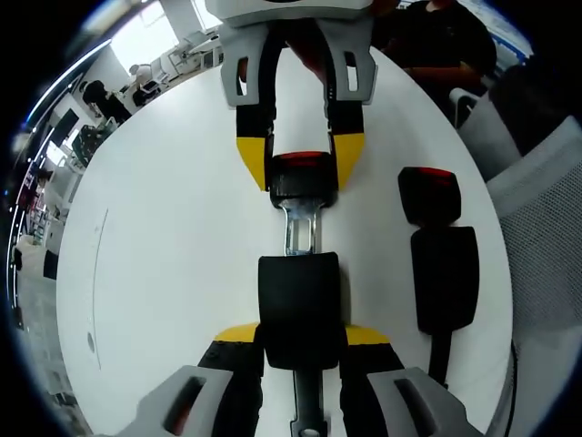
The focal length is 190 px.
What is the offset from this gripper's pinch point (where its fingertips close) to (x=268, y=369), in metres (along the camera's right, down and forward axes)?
(-0.027, 0.045, 0.001)

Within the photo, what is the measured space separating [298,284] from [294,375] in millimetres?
63

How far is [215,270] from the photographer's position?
147 millimetres

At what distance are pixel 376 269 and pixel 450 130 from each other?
0.22 m

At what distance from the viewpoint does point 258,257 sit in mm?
147

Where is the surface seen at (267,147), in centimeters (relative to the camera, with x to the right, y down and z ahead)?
(-2.3, -6.0, 12.6)

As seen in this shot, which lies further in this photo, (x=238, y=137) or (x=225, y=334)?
(x=238, y=137)

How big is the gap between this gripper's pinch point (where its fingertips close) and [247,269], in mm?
60

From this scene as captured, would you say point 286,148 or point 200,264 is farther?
point 286,148

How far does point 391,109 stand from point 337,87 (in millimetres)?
146

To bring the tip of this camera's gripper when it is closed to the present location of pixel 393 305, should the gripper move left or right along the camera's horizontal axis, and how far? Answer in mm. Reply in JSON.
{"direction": "right", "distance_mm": 65}

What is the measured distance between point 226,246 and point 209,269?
26 mm

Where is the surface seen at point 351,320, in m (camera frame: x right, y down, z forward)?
(0.037, 0.063, 0.123)

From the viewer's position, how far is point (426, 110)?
18.6 centimetres

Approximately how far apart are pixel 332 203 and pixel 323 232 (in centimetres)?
2.6

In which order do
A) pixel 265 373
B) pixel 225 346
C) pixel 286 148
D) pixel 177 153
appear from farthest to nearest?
pixel 177 153 → pixel 286 148 → pixel 265 373 → pixel 225 346

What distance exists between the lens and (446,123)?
17.5 centimetres

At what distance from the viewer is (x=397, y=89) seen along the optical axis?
20.6 cm

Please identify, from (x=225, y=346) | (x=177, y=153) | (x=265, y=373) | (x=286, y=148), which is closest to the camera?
(x=225, y=346)

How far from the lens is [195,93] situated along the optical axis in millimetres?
280

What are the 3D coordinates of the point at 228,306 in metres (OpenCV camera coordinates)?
(-0.056, 0.059, 0.136)

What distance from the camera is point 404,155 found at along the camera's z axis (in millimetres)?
163

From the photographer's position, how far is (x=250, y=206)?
0.16 m

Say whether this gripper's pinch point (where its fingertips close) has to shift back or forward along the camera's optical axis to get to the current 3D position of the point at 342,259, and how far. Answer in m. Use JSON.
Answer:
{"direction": "forward", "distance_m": 0.023}

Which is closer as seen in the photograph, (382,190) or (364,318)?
(364,318)

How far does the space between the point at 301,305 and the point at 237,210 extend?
102 mm

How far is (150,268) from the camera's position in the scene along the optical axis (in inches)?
6.16
